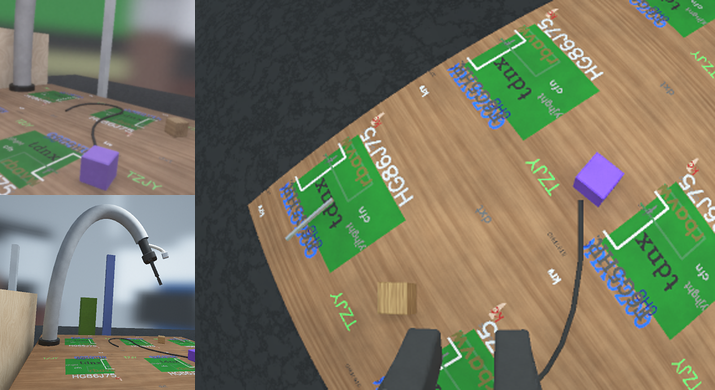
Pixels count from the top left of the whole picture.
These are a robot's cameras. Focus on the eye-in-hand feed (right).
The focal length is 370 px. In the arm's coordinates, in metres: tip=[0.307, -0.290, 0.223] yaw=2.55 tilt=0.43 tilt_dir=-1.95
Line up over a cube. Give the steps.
Cube: pixel (396, 298)
Spot straight below the gripper: (517, 309)
Gap right in the image ~ -0.121 m
Gap up in the image ~ 0.010 m
Image right, in the arm's axes = (cos(yaw), sin(yaw)) = (cos(2.55), sin(2.55)) = (-0.830, 0.558)
Image up, in the arm's axes = (-sin(yaw), cos(yaw)) = (-0.558, -0.830)
Move = gap right * image right + gap up * image up = -0.121 * (-0.830, 0.558) + 0.010 * (-0.558, -0.830) = (0.095, -0.076) m
New position = tip + move = (0.307, -0.290) + (0.095, -0.076) = (0.402, -0.366) m
Distance to move = sqrt(0.095**2 + (-0.076)**2) = 0.122 m
Lined up before the move (within 0.02 m)? 0.122 >= 0.02, so no
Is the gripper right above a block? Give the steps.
Block: pixel (597, 179)
Spot straight below the gripper: (517, 309)
Gap right in the image ~ 0.086 m
Gap up in the image ~ 0.128 m
Image right, in the arm's axes = (cos(yaw), sin(yaw)) = (cos(2.55), sin(2.55)) = (-0.830, 0.558)
Image up, in the arm's axes = (-sin(yaw), cos(yaw)) = (-0.558, -0.830)
Move = gap right * image right + gap up * image up = 0.086 * (-0.830, 0.558) + 0.128 * (-0.558, -0.830) = (-0.143, -0.058) m
New position = tip + move = (0.307, -0.290) + (-0.143, -0.058) = (0.164, -0.348) m
Distance to move = sqrt((-0.143)**2 + (-0.058)**2) = 0.154 m
Lined up (within 0.02 m)? 0.154 >= 0.02, so no
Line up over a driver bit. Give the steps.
Driver bit: pixel (309, 219)
Spot straight below the gripper: (517, 309)
Gap right in the image ~ -0.256 m
Gap up in the image ~ 0.100 m
Image right, in the arm's axes = (cos(yaw), sin(yaw)) = (cos(2.55), sin(2.55)) = (-0.830, 0.558)
Image up, in the arm's axes = (-sin(yaw), cos(yaw)) = (-0.558, -0.830)
Move = gap right * image right + gap up * image up = -0.256 * (-0.830, 0.558) + 0.100 * (-0.558, -0.830) = (0.157, -0.226) m
New position = tip + move = (0.307, -0.290) + (0.157, -0.226) = (0.464, -0.516) m
Distance to move = sqrt(0.157**2 + (-0.226)**2) = 0.275 m
Lined up before the move (within 0.02 m)? 0.275 >= 0.02, so no
